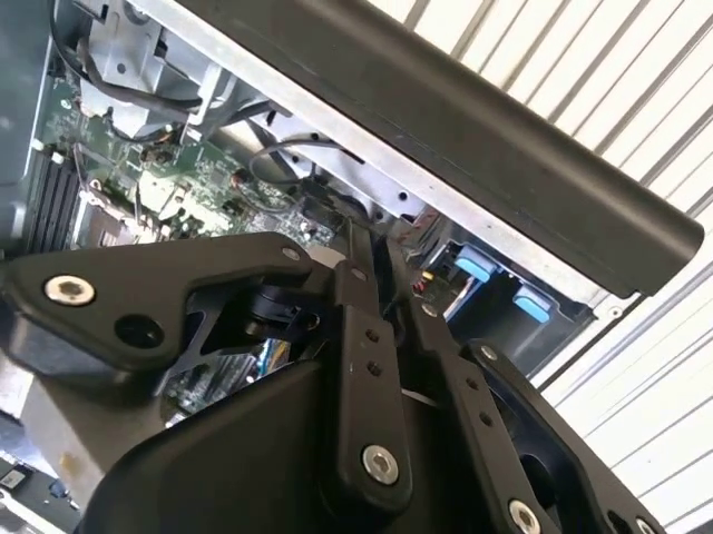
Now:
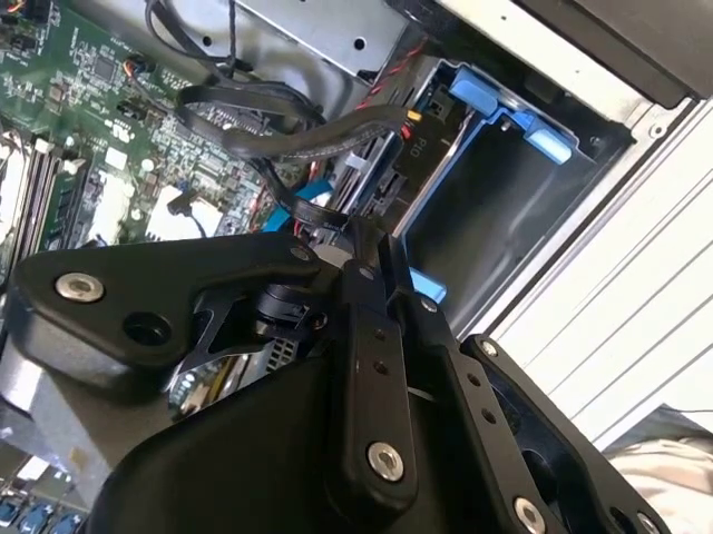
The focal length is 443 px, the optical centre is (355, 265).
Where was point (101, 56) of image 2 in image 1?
[217, 168]
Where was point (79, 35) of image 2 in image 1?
[203, 152]
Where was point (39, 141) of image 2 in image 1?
[164, 227]
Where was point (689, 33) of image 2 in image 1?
[631, 251]
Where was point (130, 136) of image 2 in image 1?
[229, 225]
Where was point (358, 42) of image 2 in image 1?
[402, 194]
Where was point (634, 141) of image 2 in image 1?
[596, 317]
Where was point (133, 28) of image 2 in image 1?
[242, 148]
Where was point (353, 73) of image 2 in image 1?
[397, 216]
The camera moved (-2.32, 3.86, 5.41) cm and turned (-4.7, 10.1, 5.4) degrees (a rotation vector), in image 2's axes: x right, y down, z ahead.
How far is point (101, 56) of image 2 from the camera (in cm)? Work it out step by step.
In image 1: (217, 168)
Lens distortion: small
With the camera's turn undone = (217, 168) rotated by (4.7, -10.1, -5.4) degrees = (110, 139)
Parallax in y = 139 - 56 = 83 px
Pixels from centre = 139 - 265 = -126 px
Depth = (focal length × move down - pixels from centre × move ahead) / parallax = (443 × 3.86 - (-126) × 5.41) / 83 = (1709.98 - (-681.66)) / 83 = 2391.64 / 83 = 28.8 cm
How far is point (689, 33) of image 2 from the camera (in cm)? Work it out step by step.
In image 1: (631, 251)
Lens distortion: small
With the camera's turn undone = (631, 251) rotated by (4.7, -10.1, -5.4) degrees = (530, 197)
Parallax in y = 197 - 33 = 164 px
Pixels from centre = 197 - 265 = -68 px
Depth = (focal length × move down - pixels from centre × move ahead) / parallax = (443 × 3.86 - (-68) × 5.41) / 164 = (1709.98 - (-367.88)) / 164 = 2077.86 / 164 = 12.7 cm
